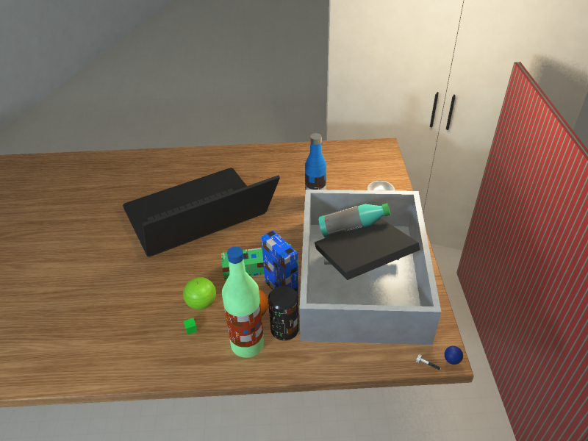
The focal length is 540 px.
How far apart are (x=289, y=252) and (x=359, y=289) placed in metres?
0.23

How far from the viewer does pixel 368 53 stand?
6.461ft

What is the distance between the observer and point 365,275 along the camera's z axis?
1378mm

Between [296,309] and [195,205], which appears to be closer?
[296,309]

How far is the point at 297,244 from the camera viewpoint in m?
1.47

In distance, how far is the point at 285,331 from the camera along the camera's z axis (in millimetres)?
1212

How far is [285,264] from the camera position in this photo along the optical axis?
121.6 cm

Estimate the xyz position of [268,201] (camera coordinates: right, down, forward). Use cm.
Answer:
(-6.9, -5.3, 148.1)

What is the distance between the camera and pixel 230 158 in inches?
69.46

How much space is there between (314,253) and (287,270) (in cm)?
21.8

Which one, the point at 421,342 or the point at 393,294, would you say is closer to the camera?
the point at 421,342

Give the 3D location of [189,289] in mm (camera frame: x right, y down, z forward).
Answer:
(-247, 162, 1273)

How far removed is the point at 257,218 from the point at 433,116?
86.3 centimetres

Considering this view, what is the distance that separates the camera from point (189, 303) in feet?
4.19

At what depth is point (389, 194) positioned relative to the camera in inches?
56.32

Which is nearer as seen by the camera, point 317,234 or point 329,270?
point 329,270

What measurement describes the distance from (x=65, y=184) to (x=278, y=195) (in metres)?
0.67
